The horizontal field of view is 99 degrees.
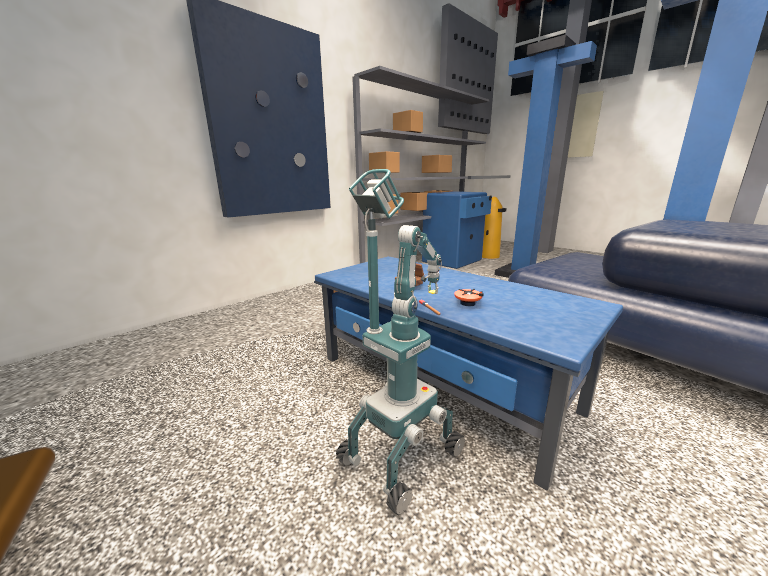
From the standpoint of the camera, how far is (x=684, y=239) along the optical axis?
2418mm

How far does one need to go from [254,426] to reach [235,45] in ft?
13.503

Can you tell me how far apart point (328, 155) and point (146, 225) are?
107.07 inches

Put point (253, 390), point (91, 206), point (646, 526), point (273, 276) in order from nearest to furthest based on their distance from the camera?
point (646, 526) < point (253, 390) < point (91, 206) < point (273, 276)

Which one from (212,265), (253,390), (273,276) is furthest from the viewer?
(273,276)

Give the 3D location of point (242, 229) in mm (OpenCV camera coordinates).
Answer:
(-1933, -799, 4460)

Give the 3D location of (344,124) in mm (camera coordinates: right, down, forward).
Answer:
(-636, -2634, 5260)

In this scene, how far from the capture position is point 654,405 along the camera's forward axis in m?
2.450

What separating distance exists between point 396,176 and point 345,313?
4417mm

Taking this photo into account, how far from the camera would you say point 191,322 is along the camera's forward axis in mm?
4003

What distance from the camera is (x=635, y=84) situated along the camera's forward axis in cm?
617.2

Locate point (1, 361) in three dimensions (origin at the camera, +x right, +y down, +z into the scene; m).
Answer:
(-3.641, 0.700, 3.109)

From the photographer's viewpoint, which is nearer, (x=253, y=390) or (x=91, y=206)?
(x=253, y=390)

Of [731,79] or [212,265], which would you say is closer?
[731,79]

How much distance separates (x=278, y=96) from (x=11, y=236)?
10.235 ft

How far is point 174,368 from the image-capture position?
302.9cm

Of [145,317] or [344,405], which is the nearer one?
[344,405]

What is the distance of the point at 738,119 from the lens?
212.56 inches

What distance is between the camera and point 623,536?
1.569 metres

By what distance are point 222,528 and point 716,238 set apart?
11.805ft

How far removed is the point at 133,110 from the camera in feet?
11.149

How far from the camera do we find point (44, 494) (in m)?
1.826

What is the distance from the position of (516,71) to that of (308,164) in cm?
342.2
